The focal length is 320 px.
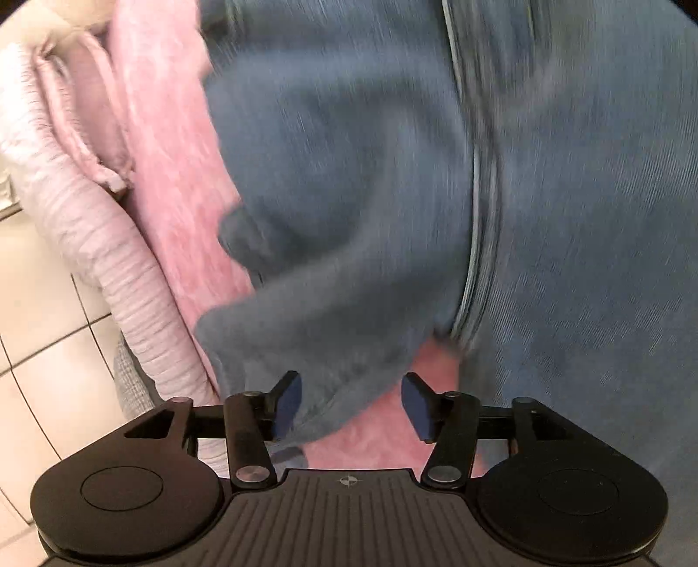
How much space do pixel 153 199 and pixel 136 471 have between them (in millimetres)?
490

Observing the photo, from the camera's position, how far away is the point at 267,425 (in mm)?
81

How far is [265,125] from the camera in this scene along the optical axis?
0.545 feet

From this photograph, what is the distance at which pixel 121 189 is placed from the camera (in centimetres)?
46.2

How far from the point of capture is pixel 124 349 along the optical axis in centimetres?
58.5

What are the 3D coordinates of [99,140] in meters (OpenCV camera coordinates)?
(-0.462, -0.301, 0.416)

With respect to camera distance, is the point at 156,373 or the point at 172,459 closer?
the point at 172,459

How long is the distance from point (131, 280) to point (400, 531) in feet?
1.868

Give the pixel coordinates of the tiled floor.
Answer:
(48, 358)

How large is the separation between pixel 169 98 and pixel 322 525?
41.3 cm

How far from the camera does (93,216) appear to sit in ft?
1.329

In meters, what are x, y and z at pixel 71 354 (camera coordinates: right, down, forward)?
(-1.557, 0.296, 1.324)

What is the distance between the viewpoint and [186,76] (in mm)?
244

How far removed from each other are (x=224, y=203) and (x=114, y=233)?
322 millimetres

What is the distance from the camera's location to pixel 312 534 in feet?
0.138

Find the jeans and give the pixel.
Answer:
[358,183]

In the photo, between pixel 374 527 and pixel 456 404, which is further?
pixel 456 404

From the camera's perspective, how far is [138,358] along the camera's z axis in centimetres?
50.5
